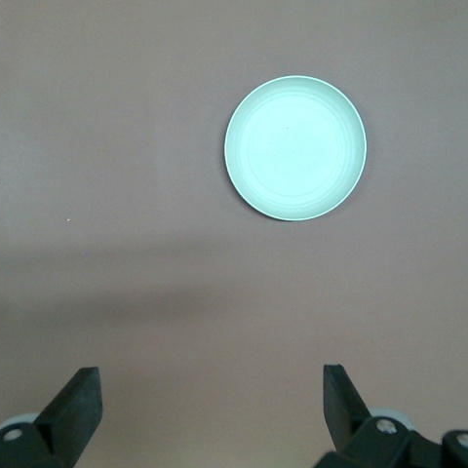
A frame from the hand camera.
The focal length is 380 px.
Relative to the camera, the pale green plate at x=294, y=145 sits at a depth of 0.616 m.
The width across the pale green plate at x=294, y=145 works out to 0.227 m.
